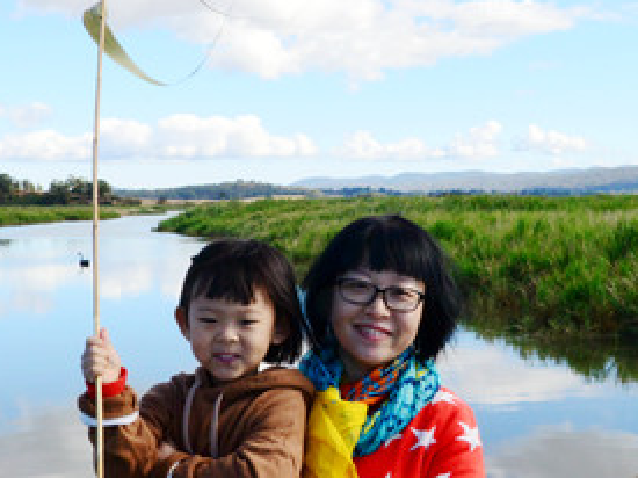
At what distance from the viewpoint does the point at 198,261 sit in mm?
1614

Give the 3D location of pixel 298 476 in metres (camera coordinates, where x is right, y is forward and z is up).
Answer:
(-0.03, 1.38, -0.33)

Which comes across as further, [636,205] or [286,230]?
[286,230]

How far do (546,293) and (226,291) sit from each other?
1317cm

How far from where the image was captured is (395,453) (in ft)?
5.00

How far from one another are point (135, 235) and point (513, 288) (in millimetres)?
37666

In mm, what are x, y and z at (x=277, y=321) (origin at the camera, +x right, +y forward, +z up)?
(-66, 1591, -132)

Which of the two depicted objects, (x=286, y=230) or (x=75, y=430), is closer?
(x=75, y=430)

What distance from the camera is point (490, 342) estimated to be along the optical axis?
12950mm

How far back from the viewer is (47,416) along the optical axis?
31.0 feet

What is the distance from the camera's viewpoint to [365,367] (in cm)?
165

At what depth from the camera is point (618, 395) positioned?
9.43 meters

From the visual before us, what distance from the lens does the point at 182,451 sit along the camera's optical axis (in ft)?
4.96

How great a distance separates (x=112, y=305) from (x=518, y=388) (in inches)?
419

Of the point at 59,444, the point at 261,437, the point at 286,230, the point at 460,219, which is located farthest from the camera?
the point at 286,230

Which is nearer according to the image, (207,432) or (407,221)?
(207,432)

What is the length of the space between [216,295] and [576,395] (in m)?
8.54

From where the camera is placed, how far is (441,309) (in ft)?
5.69

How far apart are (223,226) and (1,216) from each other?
35.6 meters

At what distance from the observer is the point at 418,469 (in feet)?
4.94

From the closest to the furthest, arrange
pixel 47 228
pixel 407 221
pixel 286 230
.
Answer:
pixel 407 221 < pixel 286 230 < pixel 47 228

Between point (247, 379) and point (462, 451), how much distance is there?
13.6 inches

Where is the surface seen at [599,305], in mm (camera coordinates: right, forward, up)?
(3691, 12747, -867)
